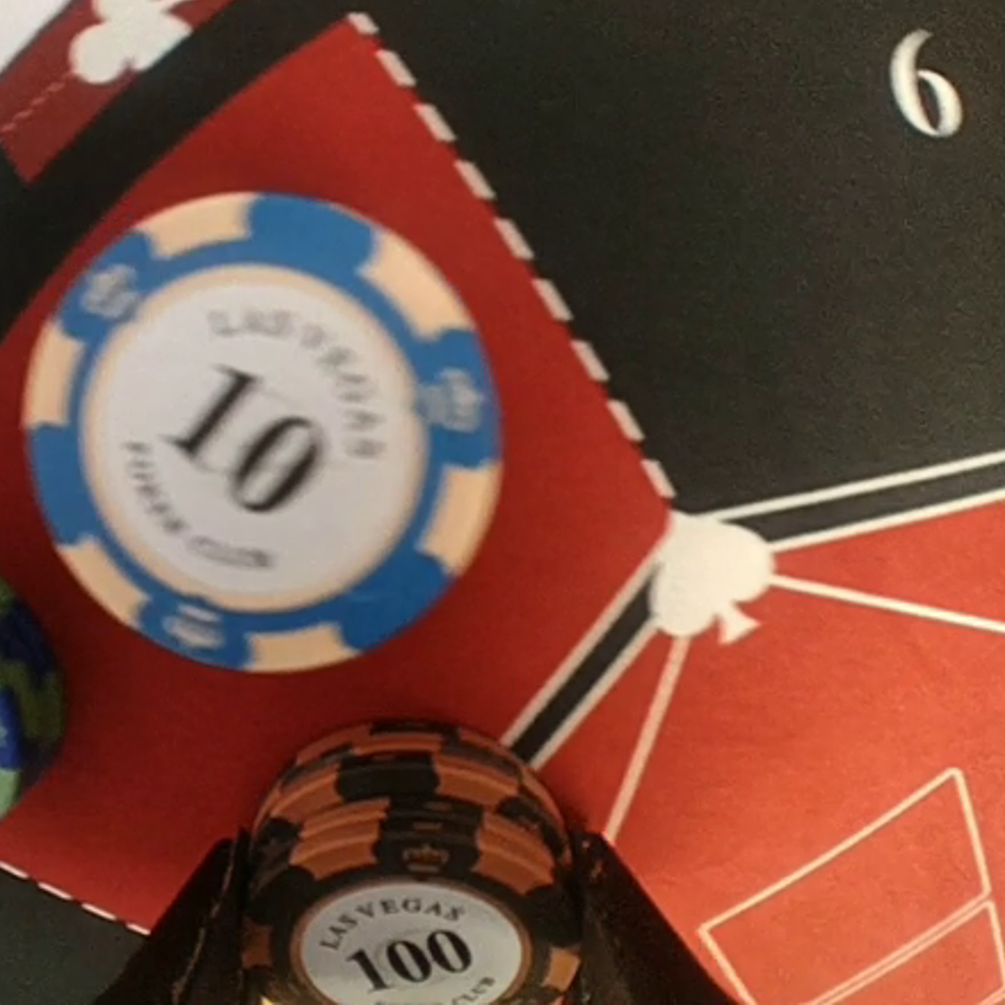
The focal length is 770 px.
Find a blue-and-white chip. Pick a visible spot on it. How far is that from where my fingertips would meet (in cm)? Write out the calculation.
Where the fingertips would meet: at (409, 873), depth ≈ 9.3 cm
Blue-and-white chip: at (263, 412), depth ≈ 6.0 cm
Ahead = object depth − fingertip depth = 6.0 − 9.3 = -3.3 cm
Right of the fingertips ≈ -1.2 cm
Down from the fingertips ≈ -5.8 cm
Total distance = √(ahead² + right² + down²) = √((-3.3)² + (-1.2)² + (-5.8)²) = 6.8 cm
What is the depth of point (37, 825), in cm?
9.7
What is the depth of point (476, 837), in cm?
7.5
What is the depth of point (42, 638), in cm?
9.0
